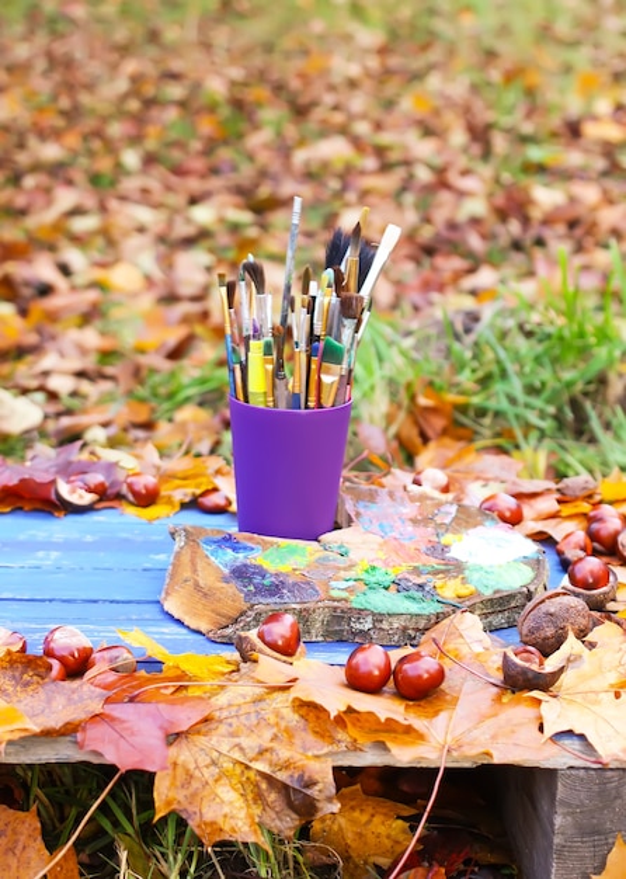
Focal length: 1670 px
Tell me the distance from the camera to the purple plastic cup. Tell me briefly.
Close to 133 cm.
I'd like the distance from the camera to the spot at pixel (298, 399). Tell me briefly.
Estimated at 132 cm.
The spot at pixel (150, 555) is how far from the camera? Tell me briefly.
Around 139 cm.
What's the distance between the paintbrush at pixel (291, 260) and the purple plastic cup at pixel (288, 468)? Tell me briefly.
approx 16 cm
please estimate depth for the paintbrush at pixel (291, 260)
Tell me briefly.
Approximately 131 cm.
